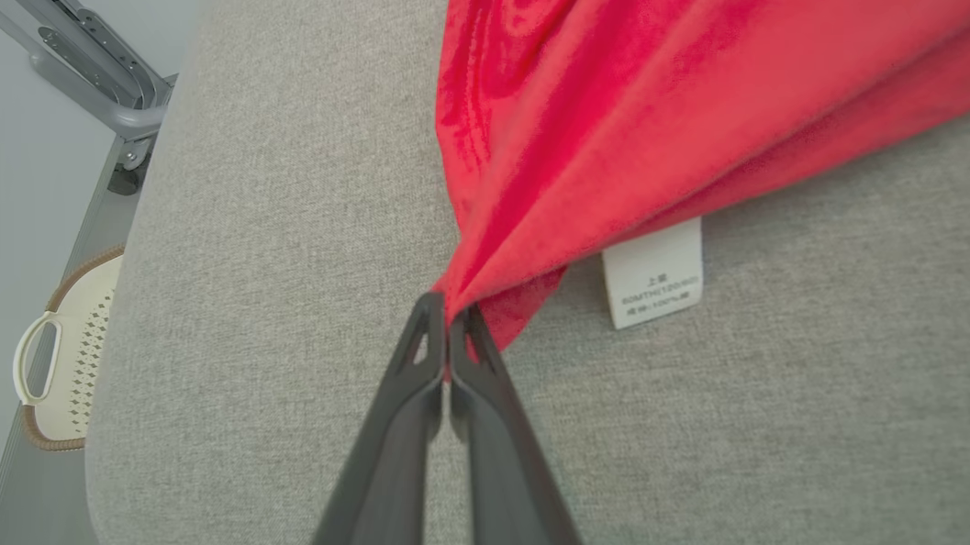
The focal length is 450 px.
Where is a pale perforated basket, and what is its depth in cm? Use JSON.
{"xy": [70, 352], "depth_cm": 55.3}
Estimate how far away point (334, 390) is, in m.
0.16
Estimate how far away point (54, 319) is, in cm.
54.9
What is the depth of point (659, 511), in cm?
12.5
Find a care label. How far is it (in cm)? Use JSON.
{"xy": [655, 274], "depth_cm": 12.7}
